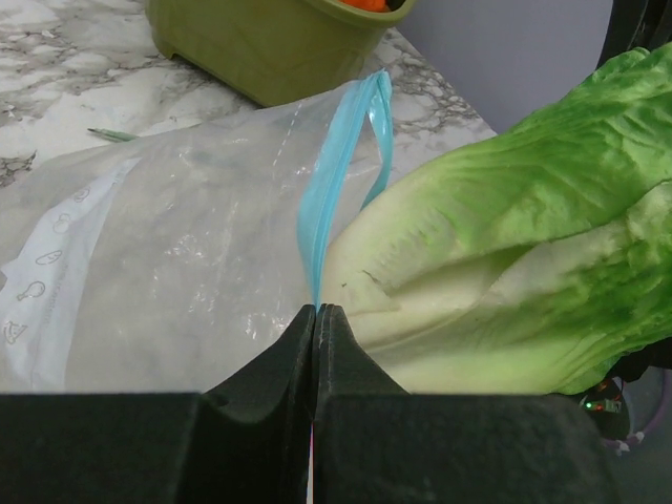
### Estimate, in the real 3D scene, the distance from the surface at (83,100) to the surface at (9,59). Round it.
0.07 m

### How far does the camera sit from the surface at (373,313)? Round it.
0.16 m

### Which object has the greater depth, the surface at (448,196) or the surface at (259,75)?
The surface at (259,75)

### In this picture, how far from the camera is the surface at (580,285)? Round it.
0.15 m

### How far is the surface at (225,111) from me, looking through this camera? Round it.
0.51 m

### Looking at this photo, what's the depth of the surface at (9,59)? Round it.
0.43 m

